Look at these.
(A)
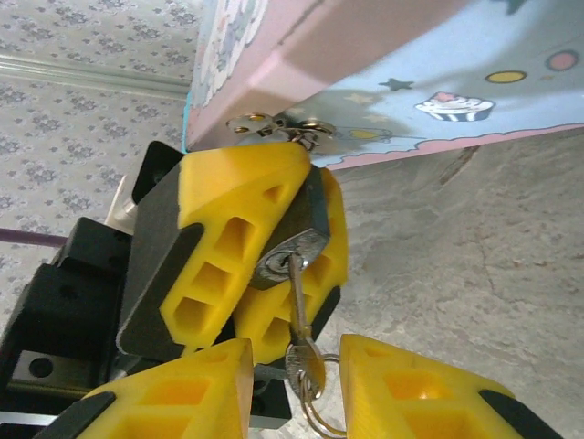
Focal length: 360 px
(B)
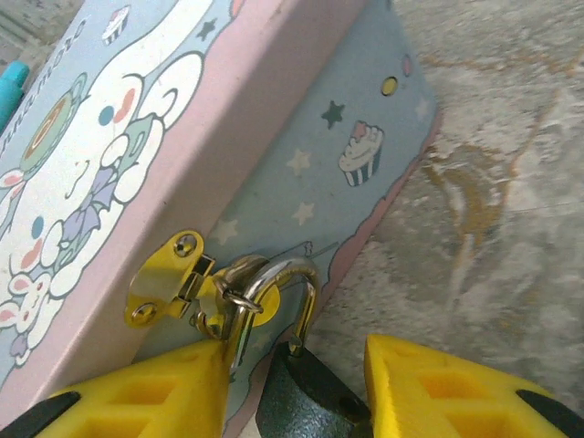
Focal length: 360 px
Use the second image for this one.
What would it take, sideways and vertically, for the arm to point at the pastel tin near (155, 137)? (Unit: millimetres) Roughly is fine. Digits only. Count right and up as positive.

(-29, 56)

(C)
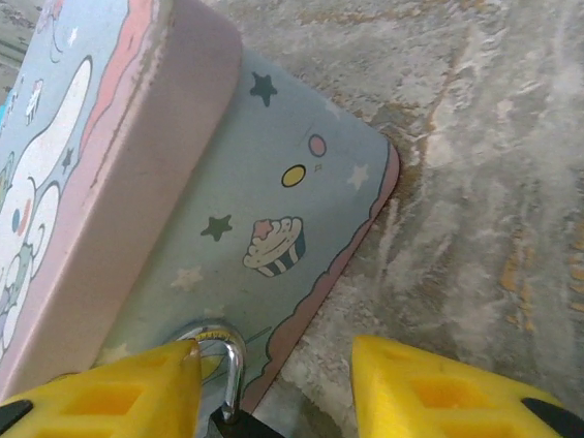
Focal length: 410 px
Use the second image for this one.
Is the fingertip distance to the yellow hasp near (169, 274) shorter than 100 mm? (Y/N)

Y

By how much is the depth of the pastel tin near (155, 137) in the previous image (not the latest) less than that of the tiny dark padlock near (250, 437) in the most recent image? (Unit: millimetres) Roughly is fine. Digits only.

22

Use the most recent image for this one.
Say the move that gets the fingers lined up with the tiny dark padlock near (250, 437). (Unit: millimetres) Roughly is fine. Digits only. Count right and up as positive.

(-6, -19)

